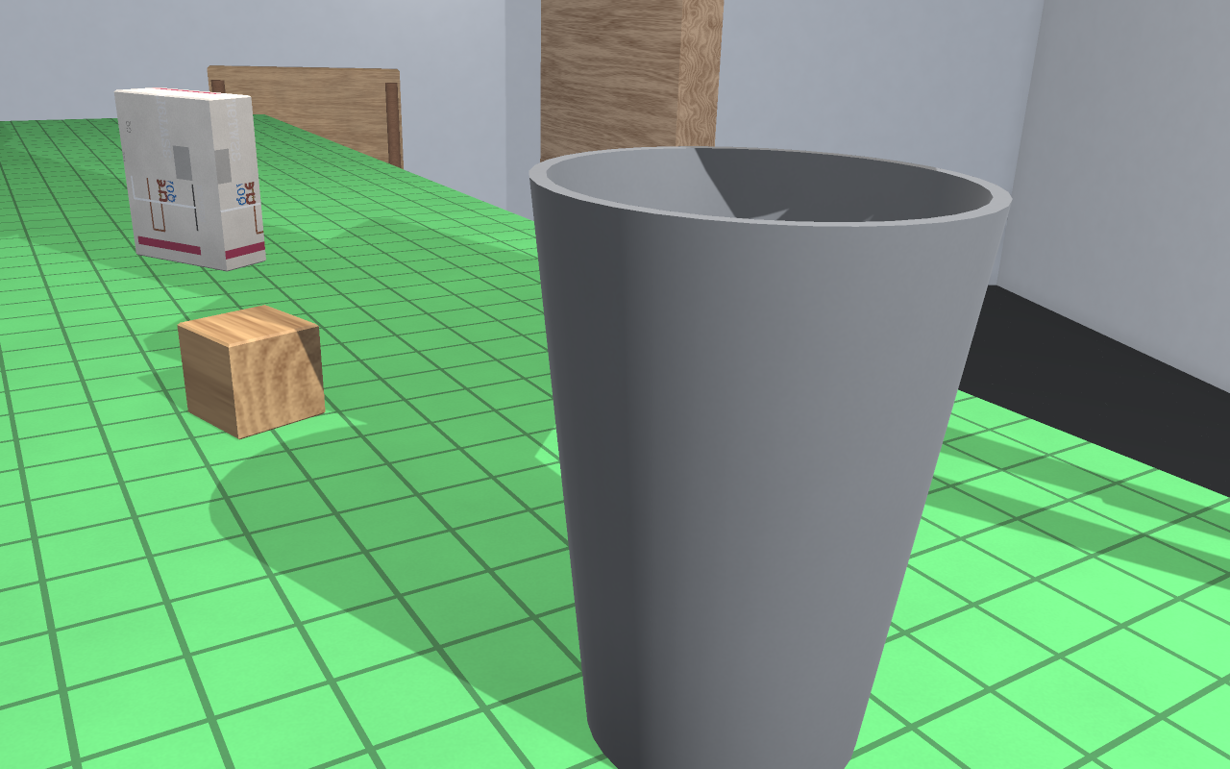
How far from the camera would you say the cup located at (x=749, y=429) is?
Approx. 15.4 centimetres

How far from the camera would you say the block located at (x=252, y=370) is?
Approx. 33.6 centimetres

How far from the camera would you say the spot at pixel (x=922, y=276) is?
Approx. 14.7 centimetres

